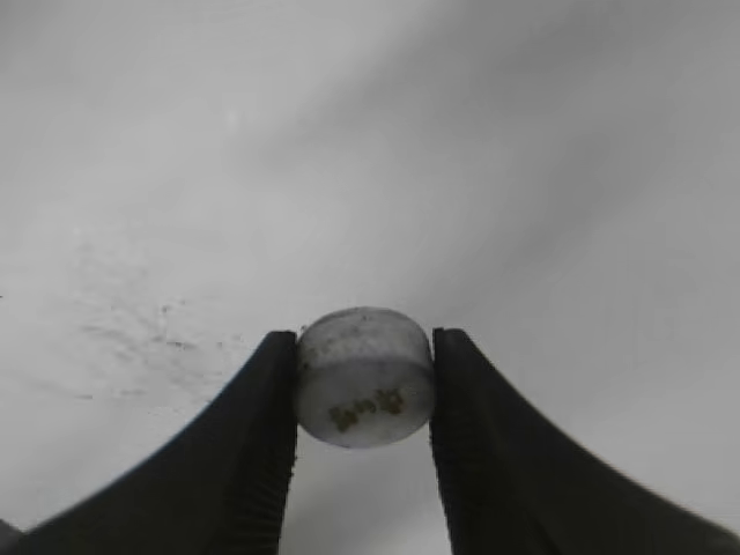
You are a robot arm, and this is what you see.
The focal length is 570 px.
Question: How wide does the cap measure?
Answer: 2.6 cm

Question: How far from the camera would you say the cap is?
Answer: 10.8 cm

